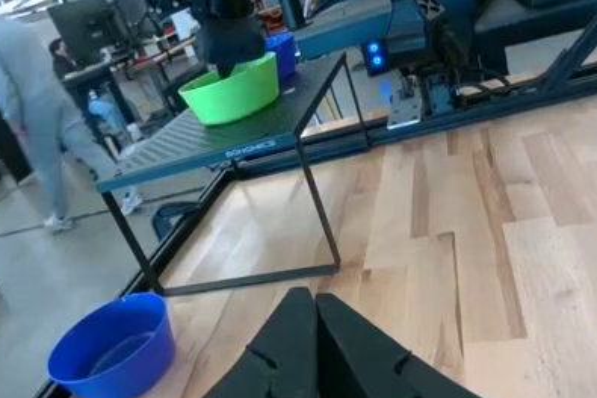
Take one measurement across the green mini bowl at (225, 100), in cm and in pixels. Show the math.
Physical size: about 10.2 cm
Edge pixels: (189, 107), (276, 78)
Size in the image = sqrt((276 - 189)^2 + (107 - 78)^2) = 92 px
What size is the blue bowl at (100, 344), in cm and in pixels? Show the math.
Physical size: about 11.4 cm
Edge pixels: (58, 382), (170, 326)
Size in the image = sqrt((170 - 58)^2 + (382 - 326)^2) = 125 px
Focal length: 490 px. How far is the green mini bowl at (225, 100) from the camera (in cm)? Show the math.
Depth = focal length * physical size / size in the image = 490 * 10.2 / 92 = 54.3 cm
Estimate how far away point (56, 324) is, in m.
2.530
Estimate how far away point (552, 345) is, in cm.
32.4
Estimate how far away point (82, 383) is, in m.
0.399
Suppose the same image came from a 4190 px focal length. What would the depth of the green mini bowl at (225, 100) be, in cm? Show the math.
Depth = focal length * physical size / size in the image = 4190 * 10.2 / 92 = 464.5 cm
